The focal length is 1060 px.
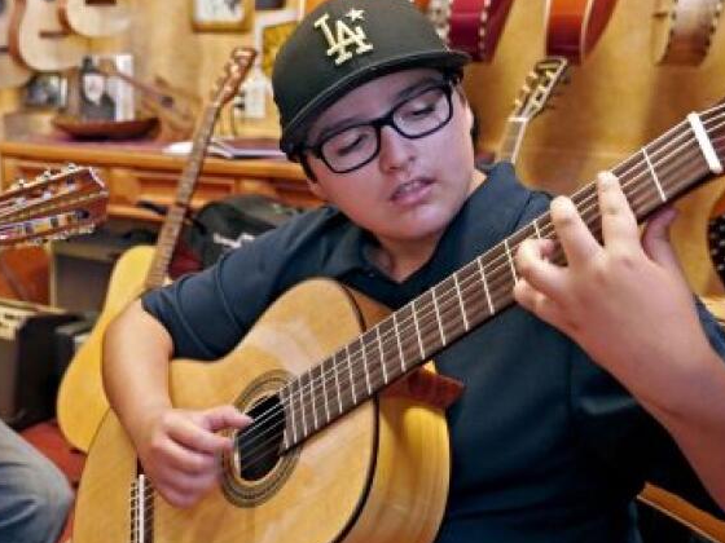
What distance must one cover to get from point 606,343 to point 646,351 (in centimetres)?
3

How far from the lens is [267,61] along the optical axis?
11.1ft

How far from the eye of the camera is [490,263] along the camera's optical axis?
104 centimetres

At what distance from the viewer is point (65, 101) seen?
12.7ft

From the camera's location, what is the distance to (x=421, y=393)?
44.3 inches

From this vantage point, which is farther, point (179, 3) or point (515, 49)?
point (179, 3)

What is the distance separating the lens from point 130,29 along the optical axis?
382 centimetres

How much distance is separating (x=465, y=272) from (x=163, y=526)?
545 mm

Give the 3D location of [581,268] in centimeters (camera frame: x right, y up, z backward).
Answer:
(18, 0, -90)

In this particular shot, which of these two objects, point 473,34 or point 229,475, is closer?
point 229,475

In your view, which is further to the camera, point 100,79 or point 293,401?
point 100,79

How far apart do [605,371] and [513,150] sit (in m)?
1.54

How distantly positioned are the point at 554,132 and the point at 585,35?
500 mm

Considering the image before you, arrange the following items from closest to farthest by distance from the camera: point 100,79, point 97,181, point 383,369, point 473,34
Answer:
point 383,369 → point 97,181 → point 473,34 → point 100,79

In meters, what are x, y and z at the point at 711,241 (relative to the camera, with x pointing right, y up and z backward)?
(0.82, 0.07, -2.64)

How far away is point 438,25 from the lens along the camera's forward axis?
3.08m

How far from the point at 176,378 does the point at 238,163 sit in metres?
1.58

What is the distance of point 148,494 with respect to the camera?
1.37m

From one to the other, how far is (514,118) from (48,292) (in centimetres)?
192

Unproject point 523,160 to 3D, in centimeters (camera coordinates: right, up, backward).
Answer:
(45, 32, -313)

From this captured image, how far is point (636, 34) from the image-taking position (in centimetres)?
292

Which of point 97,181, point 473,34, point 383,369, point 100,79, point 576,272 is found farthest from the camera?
point 100,79

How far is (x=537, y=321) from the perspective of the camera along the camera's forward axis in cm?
113
